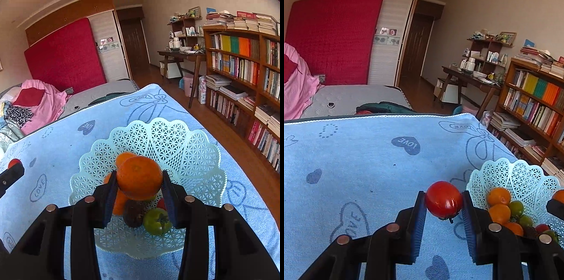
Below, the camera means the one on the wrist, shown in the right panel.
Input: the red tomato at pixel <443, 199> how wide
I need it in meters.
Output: approximately 0.027m
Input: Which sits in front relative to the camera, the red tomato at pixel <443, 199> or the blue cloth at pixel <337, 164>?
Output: the red tomato
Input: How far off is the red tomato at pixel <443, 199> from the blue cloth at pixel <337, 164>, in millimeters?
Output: approximately 257mm
